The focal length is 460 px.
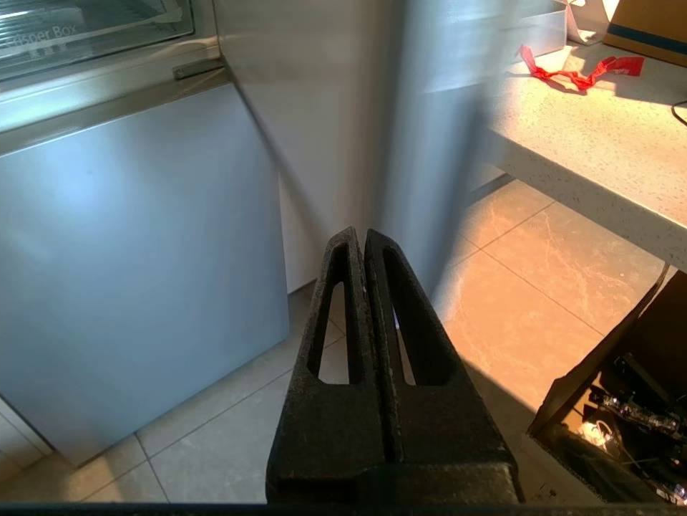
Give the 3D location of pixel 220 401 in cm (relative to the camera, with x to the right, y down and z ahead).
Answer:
(-32.3, 37.4, 118.8)

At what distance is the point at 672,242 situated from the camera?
0.420 metres

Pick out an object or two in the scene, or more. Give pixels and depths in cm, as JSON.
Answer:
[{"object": "floor", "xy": [522, 287], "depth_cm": 146.6}]

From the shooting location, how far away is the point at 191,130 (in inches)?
29.19

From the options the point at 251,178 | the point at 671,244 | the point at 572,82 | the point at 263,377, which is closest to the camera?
the point at 671,244

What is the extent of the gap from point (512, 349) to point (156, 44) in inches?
45.03

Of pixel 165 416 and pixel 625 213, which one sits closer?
pixel 625 213

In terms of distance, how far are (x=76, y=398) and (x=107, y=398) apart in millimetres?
70

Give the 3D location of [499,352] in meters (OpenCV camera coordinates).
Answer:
(0.436, 0.265, 1.307)

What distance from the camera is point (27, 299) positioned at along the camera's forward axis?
28.31 inches

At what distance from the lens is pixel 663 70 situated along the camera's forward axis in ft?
2.107

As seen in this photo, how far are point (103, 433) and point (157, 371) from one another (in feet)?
0.634

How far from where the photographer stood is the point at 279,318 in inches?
47.90

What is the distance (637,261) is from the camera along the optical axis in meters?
1.542

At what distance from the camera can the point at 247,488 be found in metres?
1.047

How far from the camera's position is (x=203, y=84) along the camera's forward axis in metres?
0.731

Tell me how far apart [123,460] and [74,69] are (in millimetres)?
886

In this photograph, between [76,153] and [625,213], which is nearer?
[625,213]
